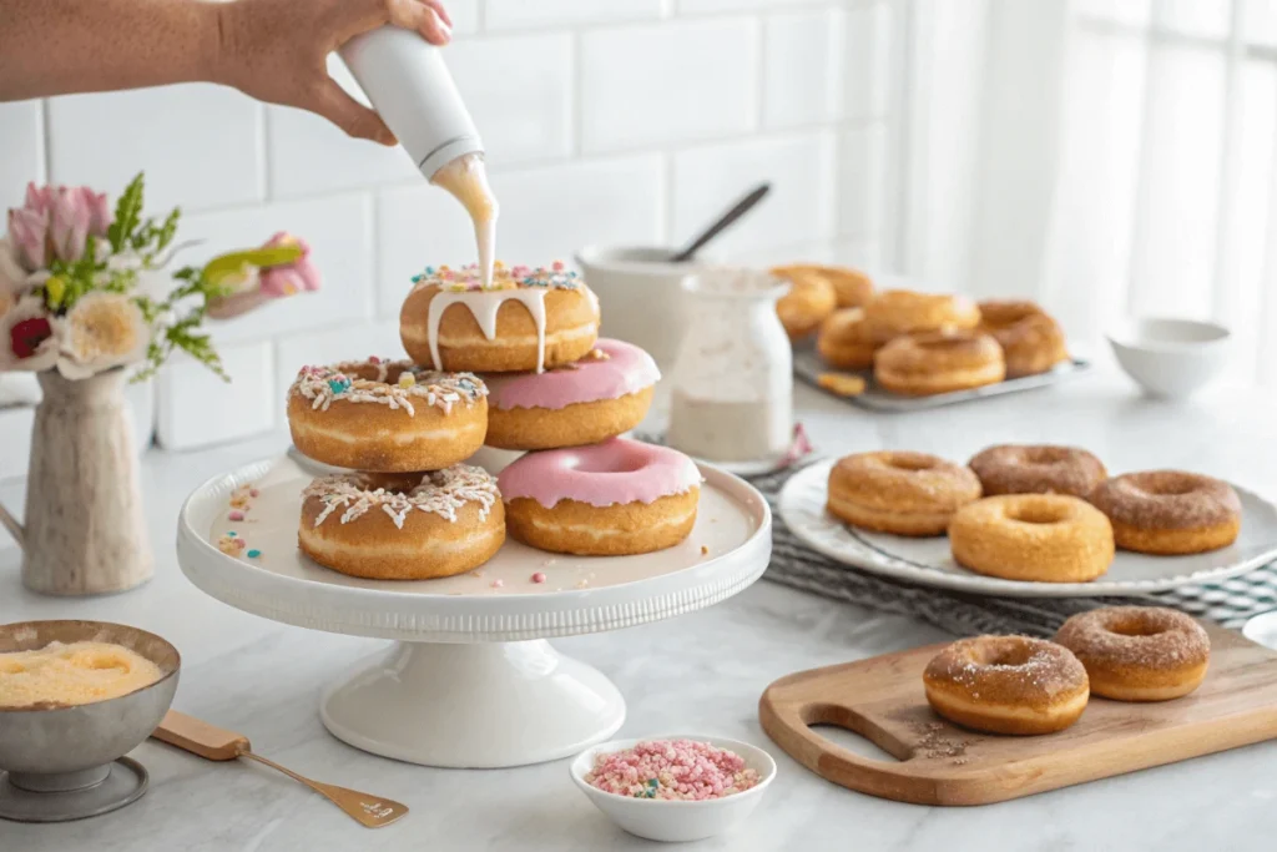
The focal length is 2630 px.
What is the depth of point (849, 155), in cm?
225.1
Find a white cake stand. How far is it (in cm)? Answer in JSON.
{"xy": [469, 623], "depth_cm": 118.0}
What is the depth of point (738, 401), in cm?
163.3
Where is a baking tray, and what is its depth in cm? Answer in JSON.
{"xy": [919, 404], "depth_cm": 175.7}
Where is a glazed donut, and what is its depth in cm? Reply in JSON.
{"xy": [403, 524], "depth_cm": 121.1}
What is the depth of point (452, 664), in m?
1.282
